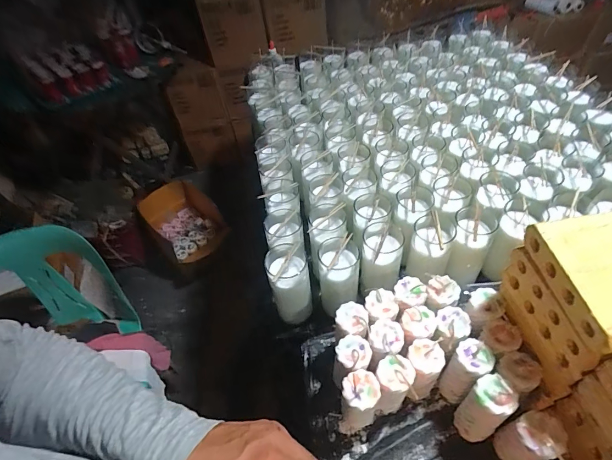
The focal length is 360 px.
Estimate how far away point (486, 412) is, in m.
0.49
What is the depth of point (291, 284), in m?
0.62
